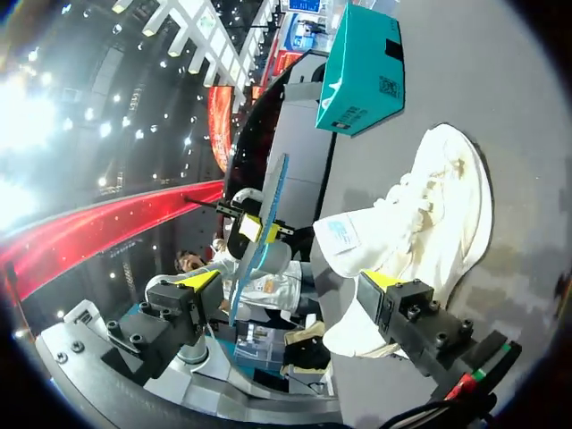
Query: Quick one: the surface at (x=287, y=207) nearer the lens than the surface at (x=151, y=151)?
Result: yes
Query: How far away does the surface at (x=376, y=180) sit from the point where this was shot in centimeters? Number only.
Result: 40.3
Query: Find the distance between the surface at (x=323, y=316) and the camera. I need it in centimeters. Number only.
Result: 53.2
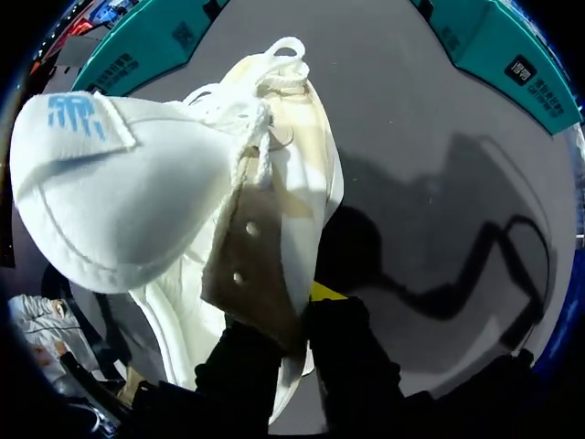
Query: Quick one: the surface at (x=284, y=333) nearer the lens than the surface at (x=434, y=257)?
Result: yes
Query: How far away does the surface at (x=411, y=274) sit from the point where this was shot in centimeters? Number only.
Result: 14.4
Query: Find the distance between the surface at (x=386, y=185) and the camera. I need it in centimeters. Number only.
Result: 15.3
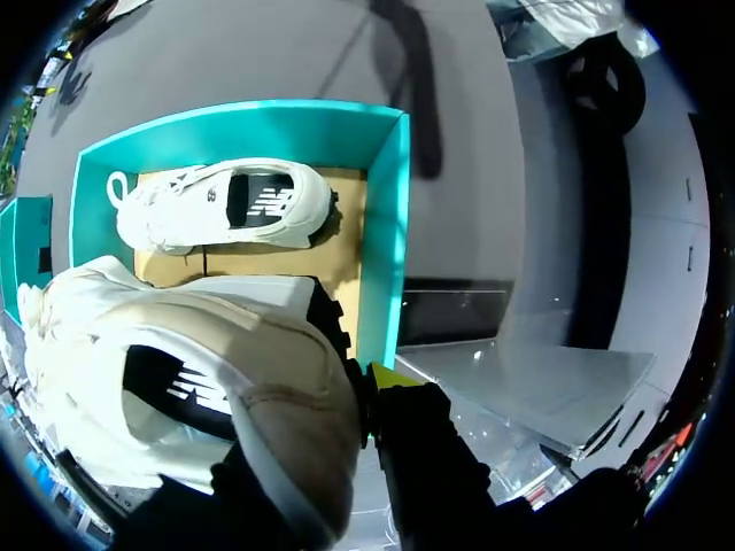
Query: Quick one: the surface at (x=277, y=125) nearer the lens than the surface at (x=450, y=336)?
Result: yes
Query: How far away does the surface at (x=179, y=224) sit from the point where this was shot in centimeters? Number only.
Result: 18.5
Query: Find the distance between the surface at (x=330, y=246) and the camera. I need it in centimeters. Number only.
Result: 30.3
